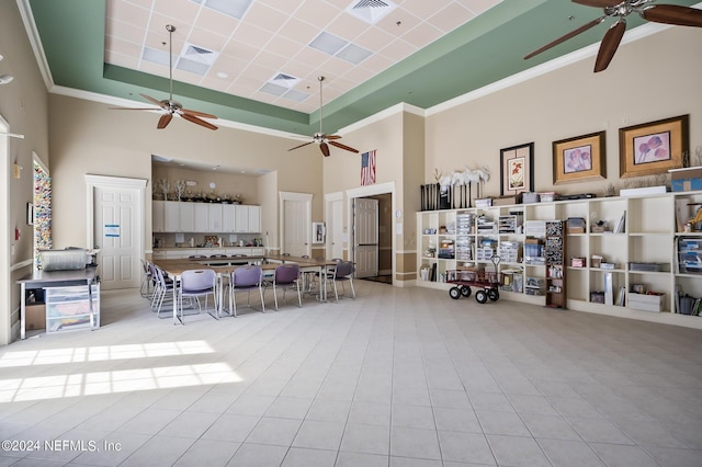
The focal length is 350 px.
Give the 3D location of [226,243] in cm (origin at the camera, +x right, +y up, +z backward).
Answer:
(-367, -31, -1025)

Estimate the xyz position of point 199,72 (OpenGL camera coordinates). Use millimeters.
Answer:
(-3168, 3351, -7246)

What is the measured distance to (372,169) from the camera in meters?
9.12

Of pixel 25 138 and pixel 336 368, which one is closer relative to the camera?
pixel 336 368

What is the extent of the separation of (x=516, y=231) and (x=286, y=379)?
17.0 feet

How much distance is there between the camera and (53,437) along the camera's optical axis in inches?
85.7

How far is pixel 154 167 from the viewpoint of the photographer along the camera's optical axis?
9.44 metres

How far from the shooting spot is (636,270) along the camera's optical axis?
16.6ft

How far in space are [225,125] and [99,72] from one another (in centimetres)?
311

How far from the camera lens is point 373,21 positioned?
18.2ft

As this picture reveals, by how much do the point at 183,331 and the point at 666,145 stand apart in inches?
285

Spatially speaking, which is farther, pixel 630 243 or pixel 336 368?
pixel 630 243

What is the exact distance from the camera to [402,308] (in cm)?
600

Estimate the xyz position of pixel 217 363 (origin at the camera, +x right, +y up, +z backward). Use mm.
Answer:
(-1319, -1287, -3439)

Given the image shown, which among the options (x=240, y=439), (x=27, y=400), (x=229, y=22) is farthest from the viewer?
(x=229, y=22)

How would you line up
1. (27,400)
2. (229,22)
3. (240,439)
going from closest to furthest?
1. (240,439)
2. (27,400)
3. (229,22)

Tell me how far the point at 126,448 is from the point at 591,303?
632 centimetres

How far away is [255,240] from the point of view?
1055cm

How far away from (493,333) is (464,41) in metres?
4.53

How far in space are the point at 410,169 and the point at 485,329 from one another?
4.70 metres

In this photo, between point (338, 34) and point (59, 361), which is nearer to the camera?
point (59, 361)

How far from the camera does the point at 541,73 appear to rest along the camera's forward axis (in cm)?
646

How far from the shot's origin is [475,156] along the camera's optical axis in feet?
25.0
